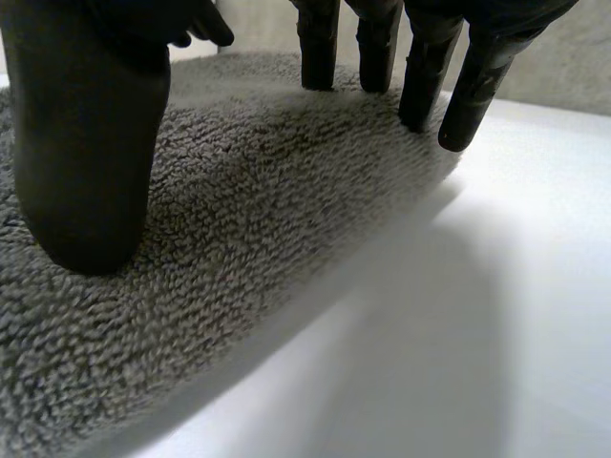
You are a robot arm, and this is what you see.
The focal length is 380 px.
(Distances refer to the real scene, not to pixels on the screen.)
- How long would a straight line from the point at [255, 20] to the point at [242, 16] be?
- ~3.7 cm
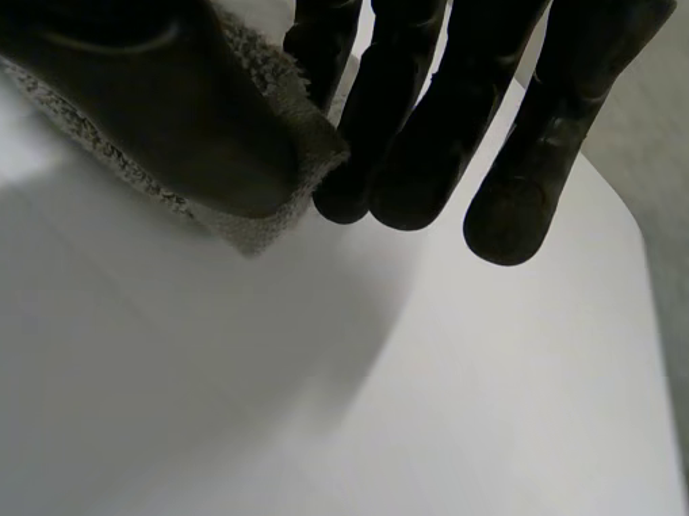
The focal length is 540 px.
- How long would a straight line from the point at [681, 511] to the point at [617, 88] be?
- ~41.9 cm
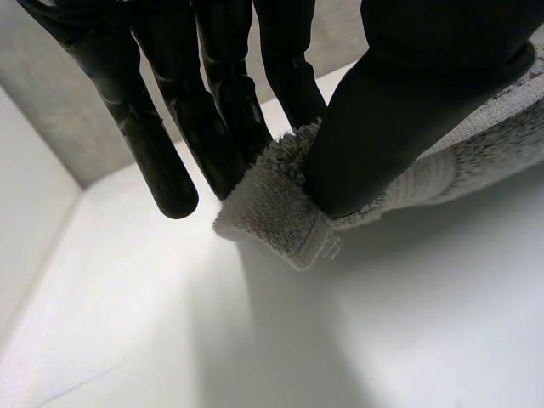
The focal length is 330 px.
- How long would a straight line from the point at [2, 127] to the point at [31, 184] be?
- ~10.7 cm
